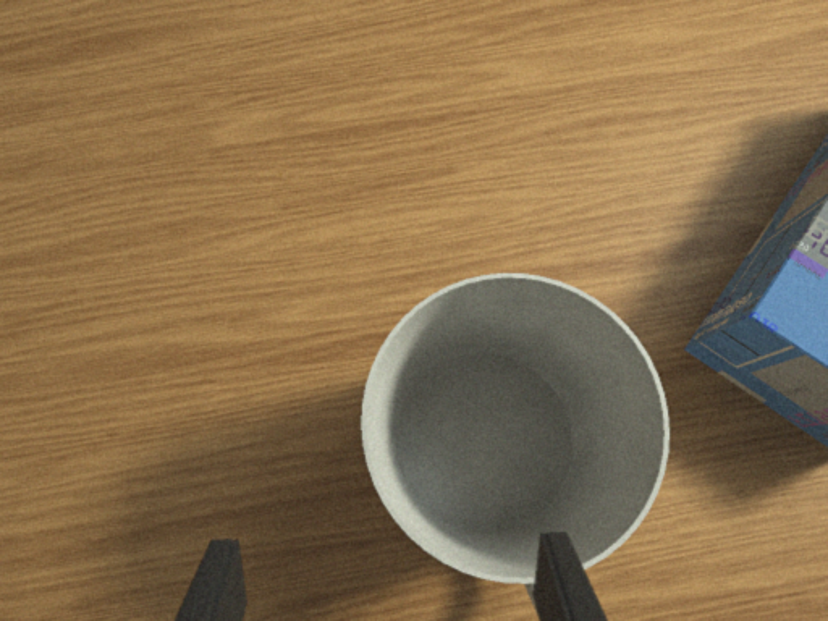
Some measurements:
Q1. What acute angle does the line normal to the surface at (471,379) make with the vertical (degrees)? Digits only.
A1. 0

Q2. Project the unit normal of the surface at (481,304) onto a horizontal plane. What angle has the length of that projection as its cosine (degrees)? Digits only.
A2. 1

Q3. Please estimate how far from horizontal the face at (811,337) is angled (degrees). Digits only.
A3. 0

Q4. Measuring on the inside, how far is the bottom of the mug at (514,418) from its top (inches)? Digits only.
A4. 4.2

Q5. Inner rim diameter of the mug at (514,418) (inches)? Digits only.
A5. 3.4

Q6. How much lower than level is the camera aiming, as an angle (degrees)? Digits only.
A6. 75

